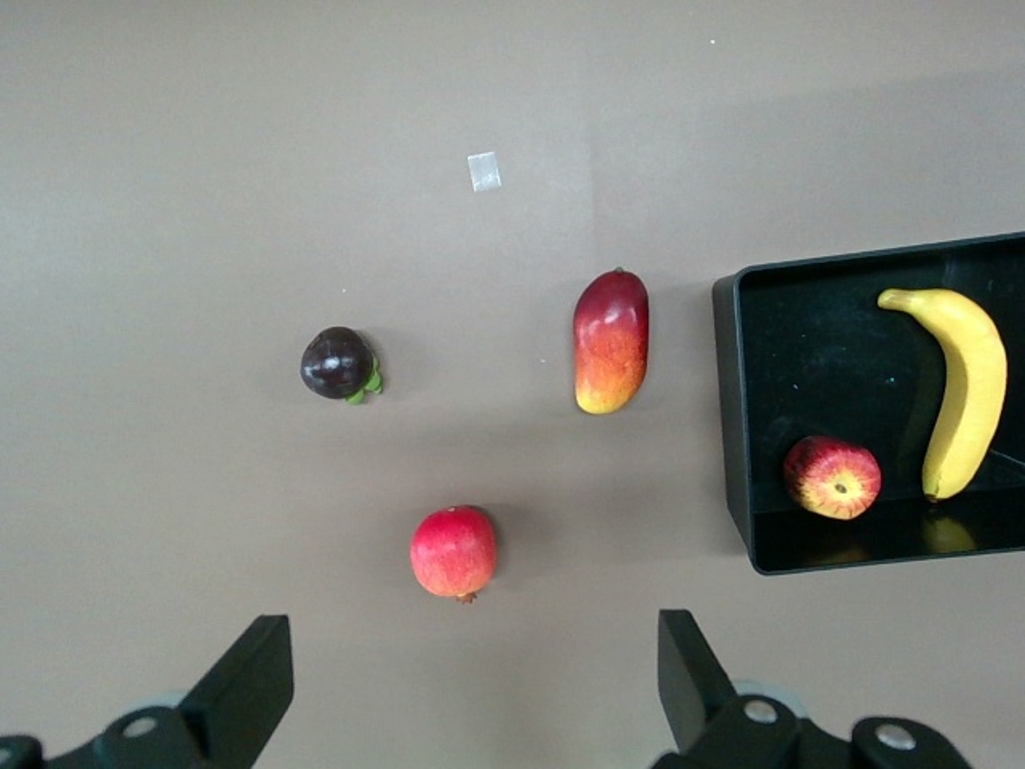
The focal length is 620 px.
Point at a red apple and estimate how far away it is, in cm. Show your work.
Location: (830, 473)
Edges: (819, 512), (843, 441)
Size in the image = √((843 − 819)² + (512 − 441)²) = 75 px
Physical size ≈ 6.4 cm
Depth = focal length × physical size ÷ size in the image = 620 × 6.4 ÷ 75 = 52.9 cm
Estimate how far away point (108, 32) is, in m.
0.526
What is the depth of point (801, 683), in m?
0.617
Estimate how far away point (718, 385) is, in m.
0.563
